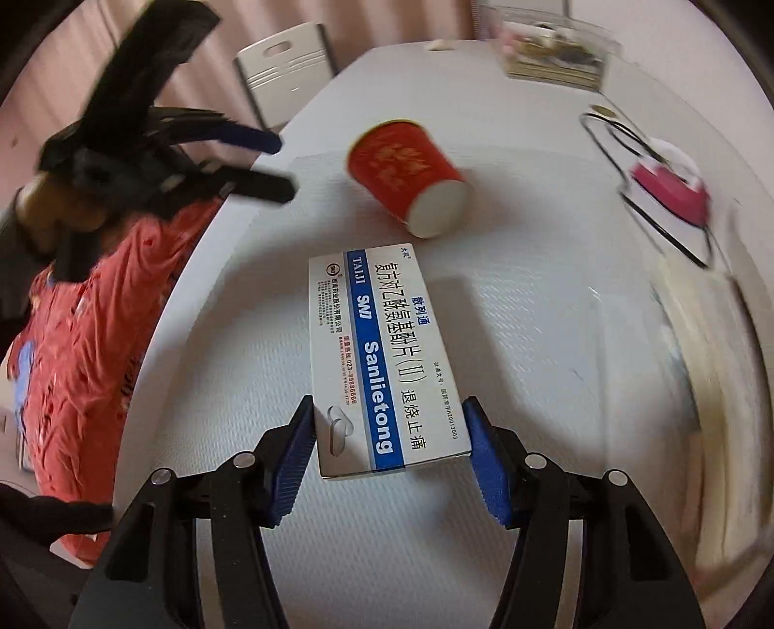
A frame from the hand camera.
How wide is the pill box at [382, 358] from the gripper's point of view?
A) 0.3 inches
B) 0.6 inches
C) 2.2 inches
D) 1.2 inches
C)
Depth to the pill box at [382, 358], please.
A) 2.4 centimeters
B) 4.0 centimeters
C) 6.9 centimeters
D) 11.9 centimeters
D)
